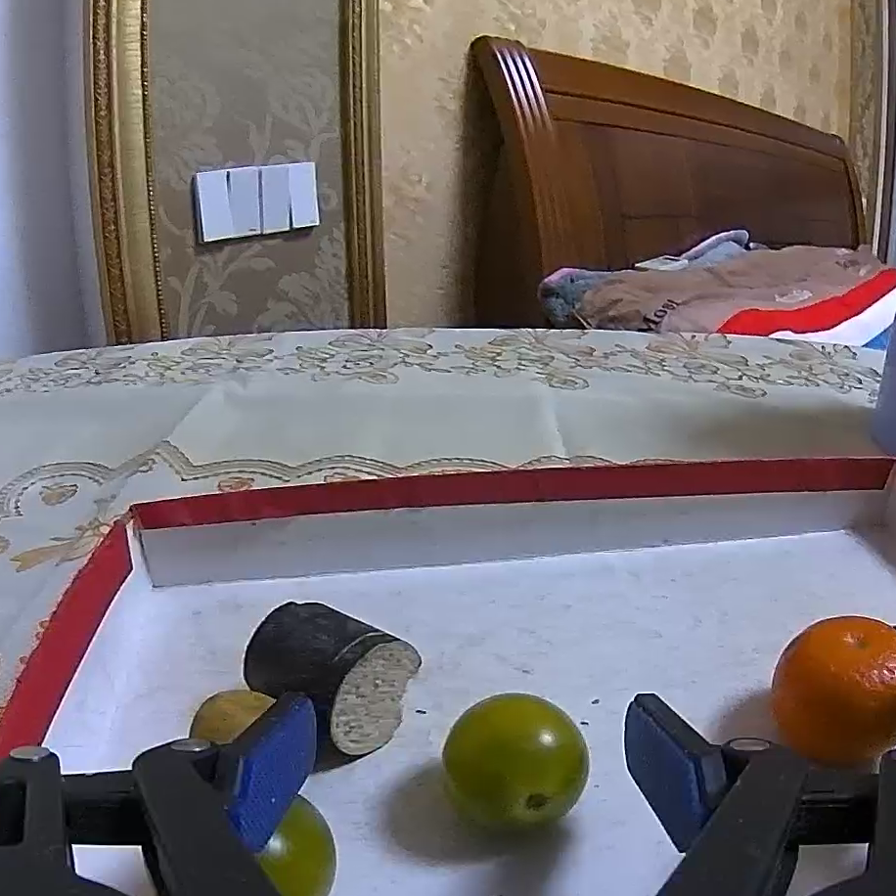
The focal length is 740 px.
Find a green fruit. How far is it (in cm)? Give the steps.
Location: (514, 758)
Opposite edges: (441, 762), (589, 762)
Span in the image = 589 - 441 = 148 px
Physical span: about 3.4 cm
Depth = focal length * physical span / span in the image = 740 * 3.4 / 148 = 17.0 cm
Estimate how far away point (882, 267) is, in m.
1.635
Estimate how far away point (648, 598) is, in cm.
25.4
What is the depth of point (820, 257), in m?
1.532
